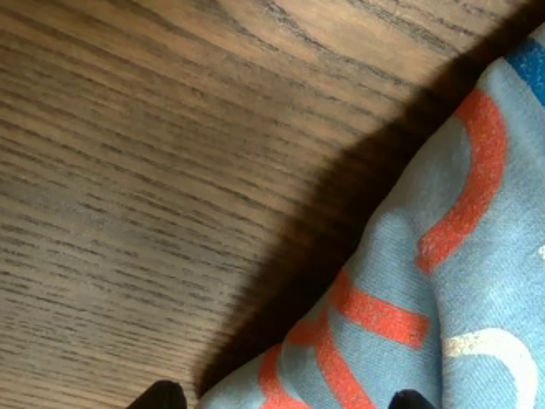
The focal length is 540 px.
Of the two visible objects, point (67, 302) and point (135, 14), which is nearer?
point (135, 14)

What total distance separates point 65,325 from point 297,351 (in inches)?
2.73

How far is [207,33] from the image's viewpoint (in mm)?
126

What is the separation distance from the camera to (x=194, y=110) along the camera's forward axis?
0.133 metres

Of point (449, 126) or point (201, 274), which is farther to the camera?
point (201, 274)

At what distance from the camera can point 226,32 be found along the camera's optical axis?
0.126m

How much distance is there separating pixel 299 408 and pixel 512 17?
11.2cm

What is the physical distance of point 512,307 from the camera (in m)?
0.110

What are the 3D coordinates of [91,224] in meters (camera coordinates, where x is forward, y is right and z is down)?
(0.143, -0.048, 0.005)

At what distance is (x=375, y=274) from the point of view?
0.122 metres

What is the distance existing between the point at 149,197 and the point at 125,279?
2.6 cm

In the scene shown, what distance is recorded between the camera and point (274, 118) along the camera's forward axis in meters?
0.136

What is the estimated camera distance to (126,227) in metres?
0.145

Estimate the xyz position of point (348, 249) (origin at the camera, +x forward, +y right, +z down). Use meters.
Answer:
(0.154, 0.022, 0.013)

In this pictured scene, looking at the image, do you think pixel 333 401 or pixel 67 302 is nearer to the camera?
pixel 333 401

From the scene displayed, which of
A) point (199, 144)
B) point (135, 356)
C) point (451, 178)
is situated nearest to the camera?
point (451, 178)

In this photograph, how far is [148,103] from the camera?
0.131 m

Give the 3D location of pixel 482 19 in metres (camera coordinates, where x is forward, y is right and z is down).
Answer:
(0.130, 0.051, -0.045)

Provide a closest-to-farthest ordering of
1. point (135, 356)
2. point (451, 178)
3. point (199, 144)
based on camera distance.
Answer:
point (451, 178)
point (199, 144)
point (135, 356)

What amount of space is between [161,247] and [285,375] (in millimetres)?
48

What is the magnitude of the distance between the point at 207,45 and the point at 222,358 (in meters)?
0.094

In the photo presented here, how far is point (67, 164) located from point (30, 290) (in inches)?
1.57

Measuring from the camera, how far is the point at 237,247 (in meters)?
0.150
